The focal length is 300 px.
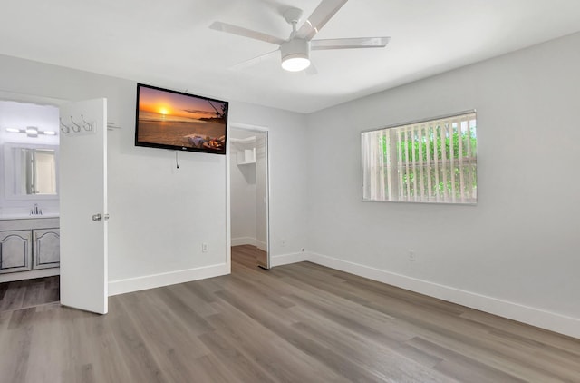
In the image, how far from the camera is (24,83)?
312 centimetres

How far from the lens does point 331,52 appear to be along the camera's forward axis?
9.52ft

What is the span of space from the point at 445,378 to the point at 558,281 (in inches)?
61.2

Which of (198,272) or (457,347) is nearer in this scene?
(457,347)

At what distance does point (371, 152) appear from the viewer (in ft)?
14.0

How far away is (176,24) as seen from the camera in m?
2.44

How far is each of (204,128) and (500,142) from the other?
347cm

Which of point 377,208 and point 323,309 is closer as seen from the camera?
point 323,309

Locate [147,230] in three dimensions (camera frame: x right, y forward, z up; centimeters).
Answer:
(-181, 378, -50)

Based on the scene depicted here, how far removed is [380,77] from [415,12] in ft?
4.37

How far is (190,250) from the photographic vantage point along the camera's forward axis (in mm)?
4137

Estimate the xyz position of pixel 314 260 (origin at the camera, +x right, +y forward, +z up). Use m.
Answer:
(0.43, 5.20, -1.21)

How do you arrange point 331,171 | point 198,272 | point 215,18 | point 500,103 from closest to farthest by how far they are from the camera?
point 215,18
point 500,103
point 198,272
point 331,171

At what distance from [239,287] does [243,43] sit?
2.83m

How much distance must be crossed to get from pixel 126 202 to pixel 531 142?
4.38 meters

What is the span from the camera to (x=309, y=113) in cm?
537

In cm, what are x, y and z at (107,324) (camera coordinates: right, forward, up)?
(-170, 278, -123)

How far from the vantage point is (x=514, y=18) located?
91.2 inches

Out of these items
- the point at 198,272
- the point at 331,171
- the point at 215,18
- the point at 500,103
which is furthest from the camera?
the point at 331,171

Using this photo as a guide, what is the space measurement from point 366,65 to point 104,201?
309 centimetres

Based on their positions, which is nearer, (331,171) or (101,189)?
(101,189)

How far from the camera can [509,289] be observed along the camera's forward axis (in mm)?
2914

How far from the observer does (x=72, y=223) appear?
3174 mm
